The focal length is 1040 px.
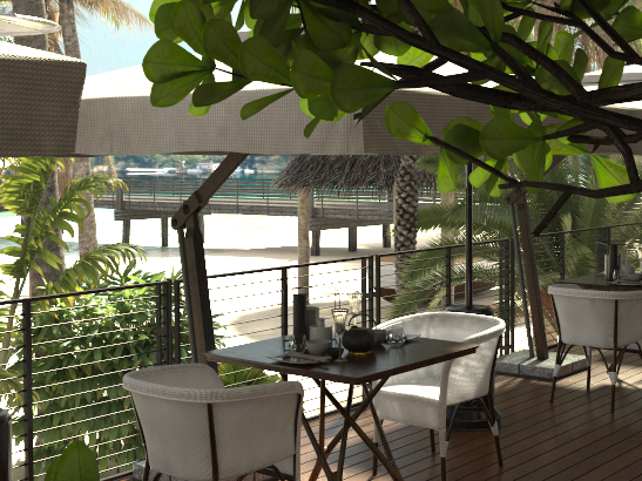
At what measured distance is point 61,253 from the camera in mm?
12227

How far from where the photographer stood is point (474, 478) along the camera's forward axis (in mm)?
5358

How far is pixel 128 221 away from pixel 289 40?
48.0 meters

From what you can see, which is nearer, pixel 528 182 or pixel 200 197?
pixel 528 182

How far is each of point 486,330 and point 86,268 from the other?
20.2 ft

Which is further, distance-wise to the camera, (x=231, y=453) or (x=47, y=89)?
(x=231, y=453)

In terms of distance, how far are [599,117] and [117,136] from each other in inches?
146

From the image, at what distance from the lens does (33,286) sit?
12172mm

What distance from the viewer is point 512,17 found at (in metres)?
0.44

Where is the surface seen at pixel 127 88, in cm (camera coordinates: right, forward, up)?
(-75, 409, 59)

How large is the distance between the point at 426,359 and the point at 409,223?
33.0ft

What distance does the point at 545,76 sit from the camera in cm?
43

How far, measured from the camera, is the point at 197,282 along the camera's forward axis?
214 inches

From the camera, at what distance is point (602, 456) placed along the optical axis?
5676 millimetres

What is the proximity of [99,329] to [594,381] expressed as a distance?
224 inches

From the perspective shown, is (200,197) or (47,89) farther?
(200,197)

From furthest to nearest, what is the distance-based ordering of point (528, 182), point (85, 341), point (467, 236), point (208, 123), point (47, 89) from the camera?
1. point (85, 341)
2. point (467, 236)
3. point (208, 123)
4. point (47, 89)
5. point (528, 182)

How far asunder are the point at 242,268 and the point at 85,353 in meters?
24.8

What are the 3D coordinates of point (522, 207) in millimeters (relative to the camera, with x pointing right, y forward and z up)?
(1563, 7977, 259)

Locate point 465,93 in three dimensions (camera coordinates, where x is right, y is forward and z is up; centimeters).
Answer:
(6, 43, 6)

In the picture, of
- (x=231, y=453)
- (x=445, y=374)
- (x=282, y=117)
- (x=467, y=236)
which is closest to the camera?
(x=282, y=117)

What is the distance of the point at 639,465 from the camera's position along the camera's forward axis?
5.51m

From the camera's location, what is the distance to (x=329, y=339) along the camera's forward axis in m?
4.93
